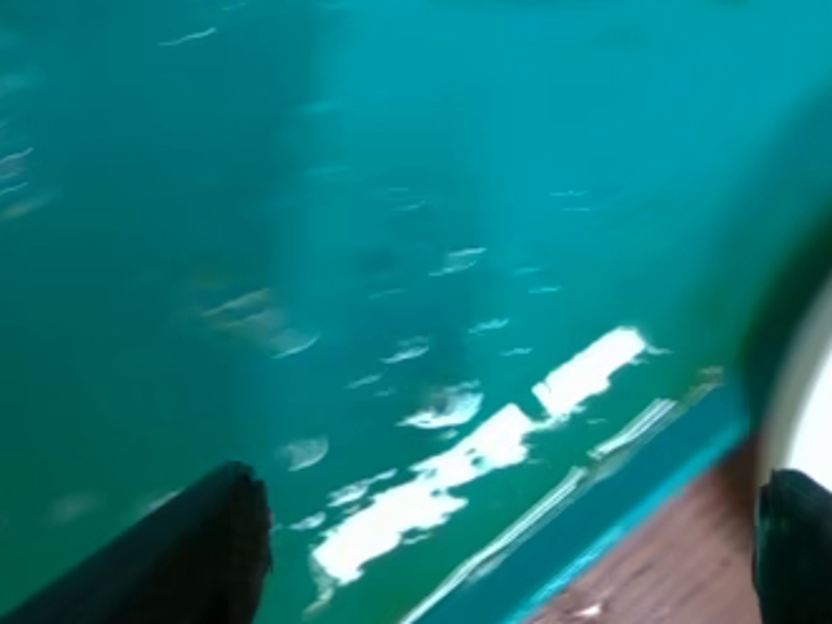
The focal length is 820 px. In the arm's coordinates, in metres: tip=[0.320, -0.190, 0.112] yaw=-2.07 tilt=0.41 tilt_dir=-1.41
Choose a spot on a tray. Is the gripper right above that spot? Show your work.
Tray: at (384, 226)
Spot straight below the gripper: (354, 260)
Gap right in the image ≈ 0.008 m
Gap up in the image ≈ 0.008 m
Image right, in the arm's axes = (cos(yaw), sin(yaw)) = (cos(-2.07), sin(-2.07)) = (-0.479, -0.878)
Image up, in the arm's axes = (-sin(yaw), cos(yaw)) = (0.878, -0.479)
Move = gap right × image right + gap up × image up = 0.008 × (-0.479, -0.878) + 0.008 × (0.878, -0.479) = (0.003, -0.011) m
New position = tip + move = (0.320, -0.190) + (0.003, -0.011) = (0.323, -0.201) m
Distance to move = √(0.003² + (-0.011)²) = 0.011 m
Lined up (within 0.02 m)? 0.011 < 0.02, so yes
